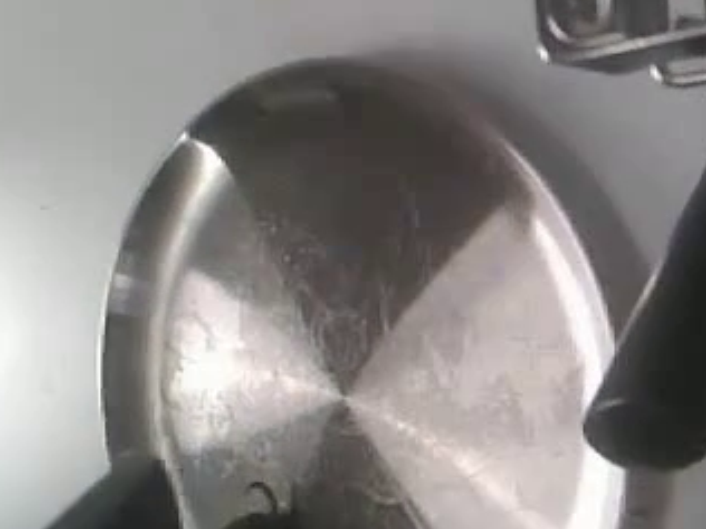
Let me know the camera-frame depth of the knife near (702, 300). 16.3 centimeters or so.
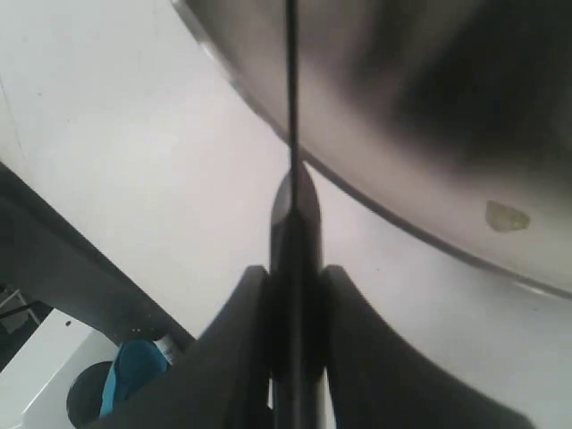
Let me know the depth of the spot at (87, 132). 16.9 centimeters or so.
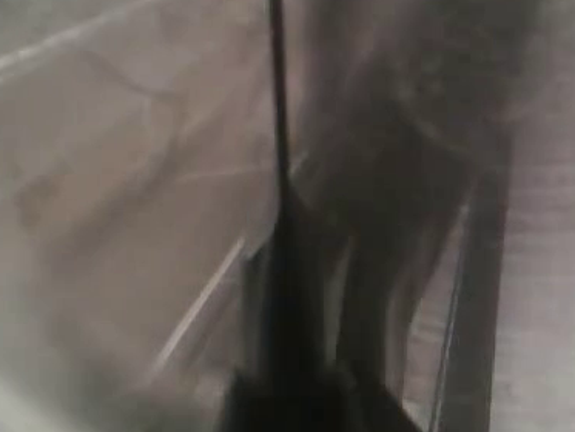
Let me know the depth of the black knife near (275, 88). 12.4 centimeters or so.
